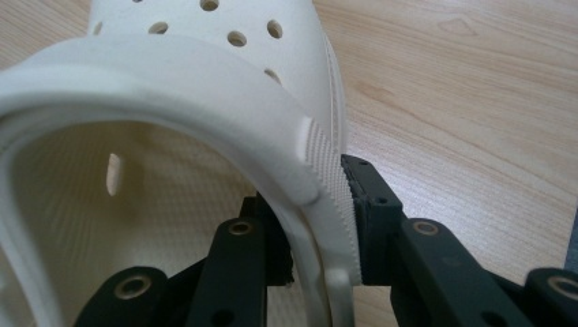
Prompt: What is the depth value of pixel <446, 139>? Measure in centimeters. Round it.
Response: 15 centimeters.

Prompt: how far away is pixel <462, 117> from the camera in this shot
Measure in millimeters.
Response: About 157 millimeters.

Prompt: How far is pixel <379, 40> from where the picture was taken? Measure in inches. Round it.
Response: Estimated at 7 inches.

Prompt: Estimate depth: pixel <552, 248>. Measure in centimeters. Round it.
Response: That's 14 centimeters.

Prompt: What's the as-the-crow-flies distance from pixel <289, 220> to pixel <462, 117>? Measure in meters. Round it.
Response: About 0.13 meters, straight-line.

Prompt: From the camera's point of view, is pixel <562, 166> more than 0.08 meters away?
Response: Yes.

